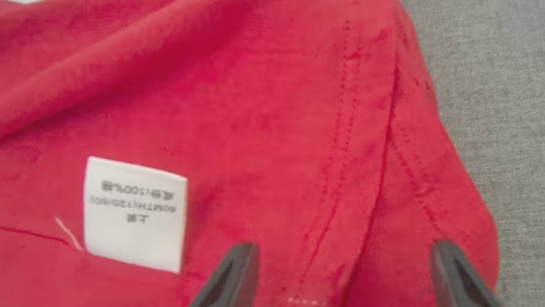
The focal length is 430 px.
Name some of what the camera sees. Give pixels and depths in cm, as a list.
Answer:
- label [134, 215]: 14.2 cm

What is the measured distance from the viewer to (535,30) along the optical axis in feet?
0.542

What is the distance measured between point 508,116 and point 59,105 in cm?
15.9

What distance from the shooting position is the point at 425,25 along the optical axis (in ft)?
0.600

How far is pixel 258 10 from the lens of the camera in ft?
0.565

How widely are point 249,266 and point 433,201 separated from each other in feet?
0.215

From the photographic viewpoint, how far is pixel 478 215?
128mm

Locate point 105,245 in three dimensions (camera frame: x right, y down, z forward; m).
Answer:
(-0.052, 0.030, 0.145)

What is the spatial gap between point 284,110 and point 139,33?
0.183ft

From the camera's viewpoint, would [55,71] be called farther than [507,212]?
Yes

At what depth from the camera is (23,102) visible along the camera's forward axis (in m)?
0.170

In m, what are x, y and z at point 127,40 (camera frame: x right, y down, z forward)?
(-0.048, -0.037, 0.170)

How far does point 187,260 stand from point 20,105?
0.264 ft

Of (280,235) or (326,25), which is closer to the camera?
(280,235)

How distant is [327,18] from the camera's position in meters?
0.168

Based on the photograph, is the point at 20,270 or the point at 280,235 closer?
the point at 280,235

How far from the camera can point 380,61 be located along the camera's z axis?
159 millimetres

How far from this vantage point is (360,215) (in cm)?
13.0
